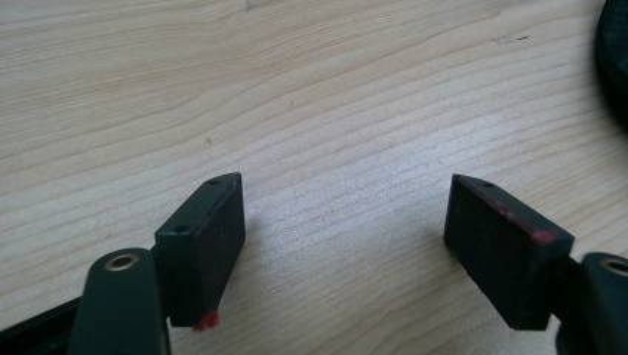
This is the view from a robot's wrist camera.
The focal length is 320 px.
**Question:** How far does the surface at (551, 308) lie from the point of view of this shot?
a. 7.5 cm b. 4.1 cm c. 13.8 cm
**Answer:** a

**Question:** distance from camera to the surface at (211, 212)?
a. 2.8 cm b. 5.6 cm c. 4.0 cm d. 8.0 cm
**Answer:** d

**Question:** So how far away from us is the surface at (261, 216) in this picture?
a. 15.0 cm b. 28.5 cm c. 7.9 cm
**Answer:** a

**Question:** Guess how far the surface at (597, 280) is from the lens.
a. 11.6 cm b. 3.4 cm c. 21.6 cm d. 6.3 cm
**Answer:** d

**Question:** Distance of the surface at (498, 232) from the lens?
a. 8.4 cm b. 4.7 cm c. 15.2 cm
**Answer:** a

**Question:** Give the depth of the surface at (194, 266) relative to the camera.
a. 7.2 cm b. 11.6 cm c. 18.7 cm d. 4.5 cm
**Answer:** a

